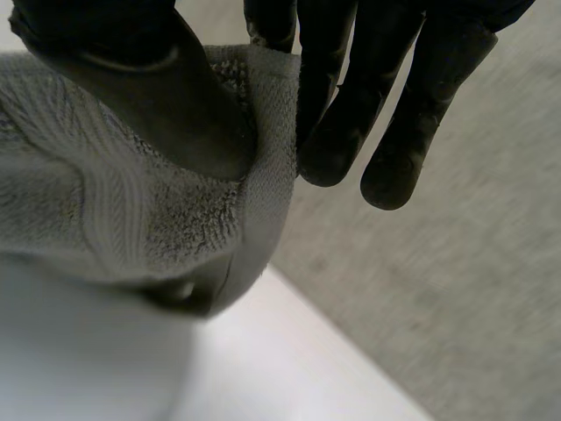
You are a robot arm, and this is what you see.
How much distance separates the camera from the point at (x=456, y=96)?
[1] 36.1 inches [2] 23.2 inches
2
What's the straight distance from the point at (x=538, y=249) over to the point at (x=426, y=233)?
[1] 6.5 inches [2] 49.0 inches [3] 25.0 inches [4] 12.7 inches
1
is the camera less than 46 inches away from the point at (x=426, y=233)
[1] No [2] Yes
2
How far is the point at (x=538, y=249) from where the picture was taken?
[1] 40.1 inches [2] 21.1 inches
2
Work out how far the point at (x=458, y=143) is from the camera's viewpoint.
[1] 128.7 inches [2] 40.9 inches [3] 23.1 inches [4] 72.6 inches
3
